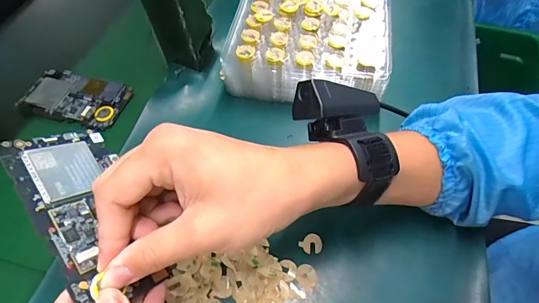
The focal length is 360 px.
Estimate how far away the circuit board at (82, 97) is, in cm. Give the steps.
Edges: (29, 88), (124, 109)
Actual size ≈ 11.6 cm
Size in pixels = sqrt((124 - 29)^2 + (109 - 88)^2) = 97 px
Depth = focal length * actual size / size in pixels = 360 * 11.6 / 97 = 43.1 cm
